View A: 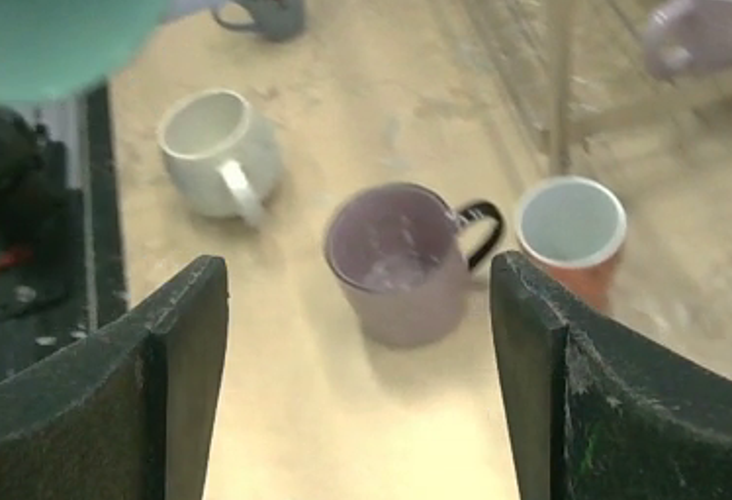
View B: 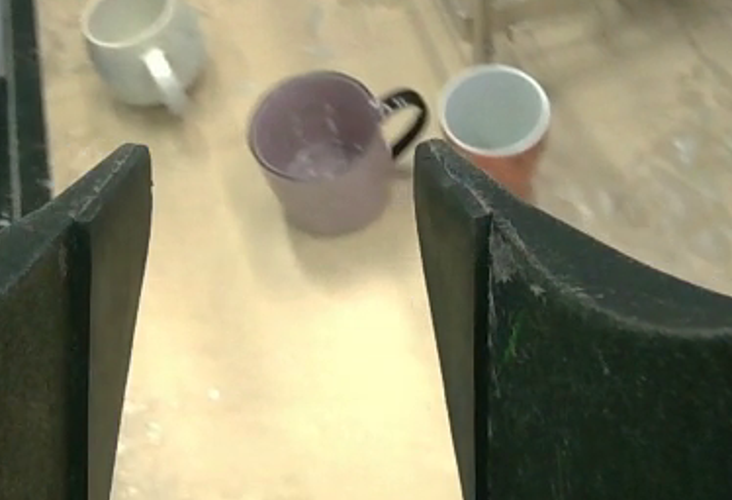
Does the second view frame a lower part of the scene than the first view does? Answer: yes
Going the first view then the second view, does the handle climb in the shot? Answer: yes
